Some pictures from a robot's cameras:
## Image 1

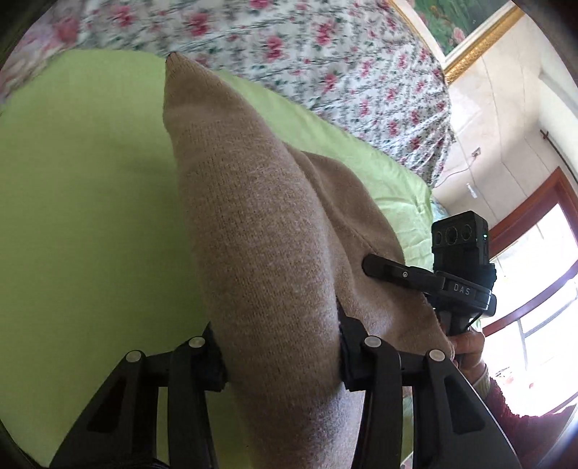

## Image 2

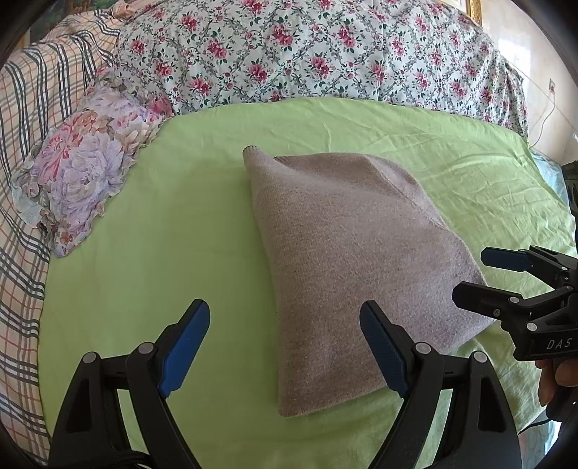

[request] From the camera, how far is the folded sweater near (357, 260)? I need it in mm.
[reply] 189
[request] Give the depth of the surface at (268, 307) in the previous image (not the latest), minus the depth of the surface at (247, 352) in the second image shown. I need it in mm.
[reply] -115
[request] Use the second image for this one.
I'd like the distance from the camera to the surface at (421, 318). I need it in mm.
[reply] 156
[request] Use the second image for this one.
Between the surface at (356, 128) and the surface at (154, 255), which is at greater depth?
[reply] surface at (356, 128)
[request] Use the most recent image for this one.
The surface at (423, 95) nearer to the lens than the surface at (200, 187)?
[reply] nope
